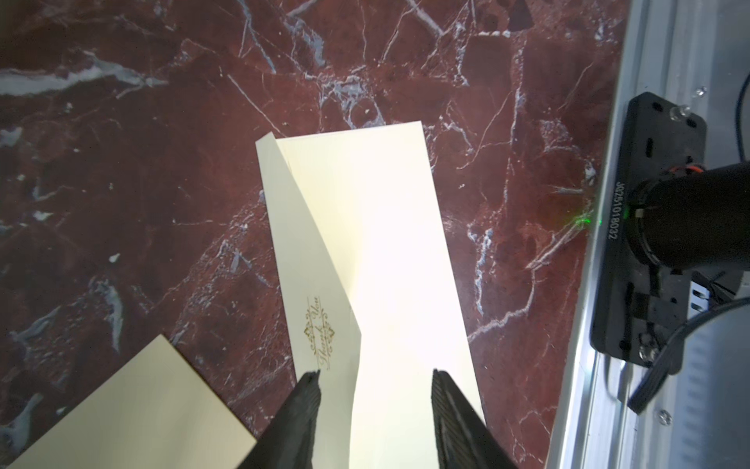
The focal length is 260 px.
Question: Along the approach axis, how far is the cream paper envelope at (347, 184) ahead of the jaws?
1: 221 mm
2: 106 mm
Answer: 2: 106 mm

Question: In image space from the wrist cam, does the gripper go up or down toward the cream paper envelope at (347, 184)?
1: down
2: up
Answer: 2: up

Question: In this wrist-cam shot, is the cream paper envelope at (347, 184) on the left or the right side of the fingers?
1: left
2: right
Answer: 1: left

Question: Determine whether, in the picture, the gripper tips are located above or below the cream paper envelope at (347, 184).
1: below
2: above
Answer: 1: below

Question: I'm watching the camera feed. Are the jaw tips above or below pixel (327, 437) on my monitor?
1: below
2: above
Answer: 2: above

